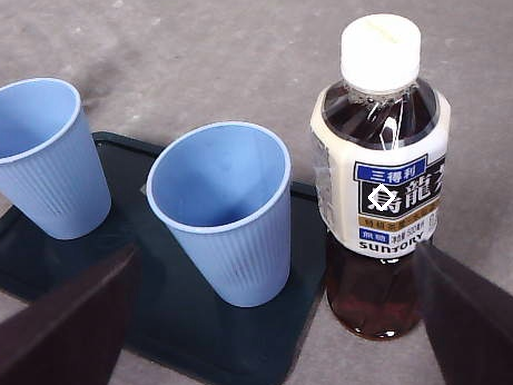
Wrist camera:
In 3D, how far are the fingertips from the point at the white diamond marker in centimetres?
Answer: 10.2 cm.
